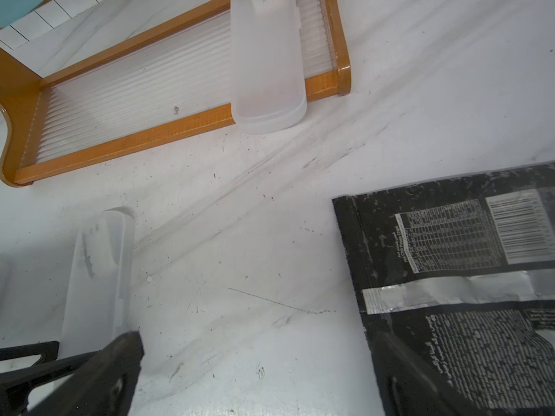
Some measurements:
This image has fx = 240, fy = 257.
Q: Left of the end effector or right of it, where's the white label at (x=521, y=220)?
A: Right.
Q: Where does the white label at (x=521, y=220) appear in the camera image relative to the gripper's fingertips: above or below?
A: Above.
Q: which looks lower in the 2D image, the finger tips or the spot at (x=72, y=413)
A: The spot at (x=72, y=413).
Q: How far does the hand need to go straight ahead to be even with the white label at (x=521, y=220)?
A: 81 millimeters.
